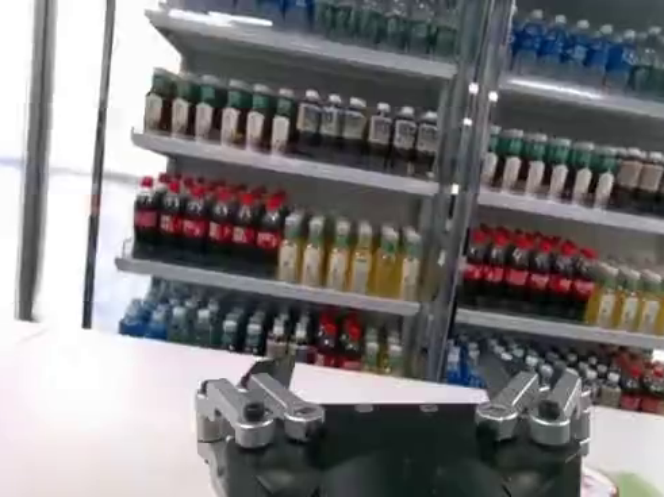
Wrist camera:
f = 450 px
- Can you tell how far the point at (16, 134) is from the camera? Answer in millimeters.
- Roughly 1928 mm.
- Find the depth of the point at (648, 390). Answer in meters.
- Its depth is about 1.334 m.
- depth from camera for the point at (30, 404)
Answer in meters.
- 0.441 m.
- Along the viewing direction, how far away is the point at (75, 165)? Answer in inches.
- It's 76.5 in away.
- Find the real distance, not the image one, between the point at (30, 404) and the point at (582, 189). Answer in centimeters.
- About 140.1 cm apart.
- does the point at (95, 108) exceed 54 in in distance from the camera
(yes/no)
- Yes.
